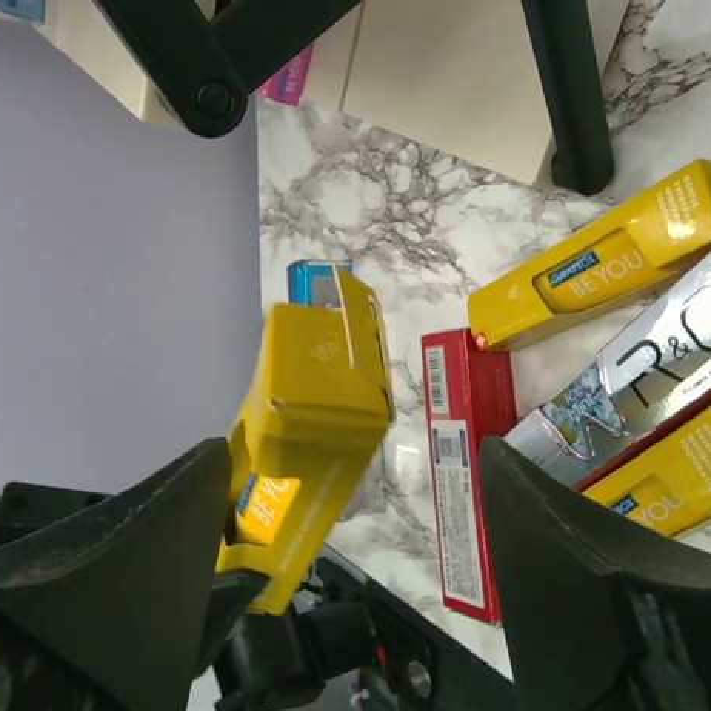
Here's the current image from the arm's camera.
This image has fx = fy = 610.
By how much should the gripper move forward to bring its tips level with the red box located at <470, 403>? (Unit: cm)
approx. 14.6 cm

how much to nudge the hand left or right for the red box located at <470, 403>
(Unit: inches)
right 2.6 in

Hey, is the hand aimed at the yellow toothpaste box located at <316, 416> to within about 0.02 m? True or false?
true

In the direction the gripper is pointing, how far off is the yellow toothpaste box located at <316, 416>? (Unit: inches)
approx. 0.3 in

